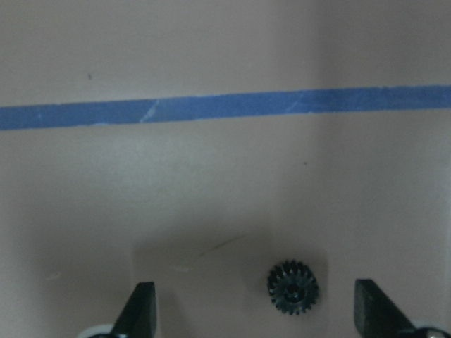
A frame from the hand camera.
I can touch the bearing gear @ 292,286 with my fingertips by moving 0.7 inches right, 0.2 inches up and 0.5 inches back.
